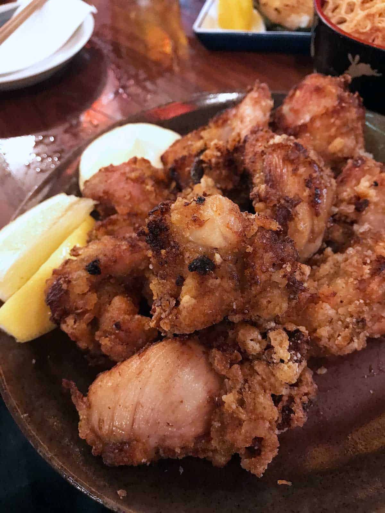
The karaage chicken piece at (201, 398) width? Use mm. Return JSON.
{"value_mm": 40}
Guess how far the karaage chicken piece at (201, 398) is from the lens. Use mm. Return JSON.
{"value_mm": 160}
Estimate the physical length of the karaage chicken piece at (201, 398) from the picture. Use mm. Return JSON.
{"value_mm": 72}
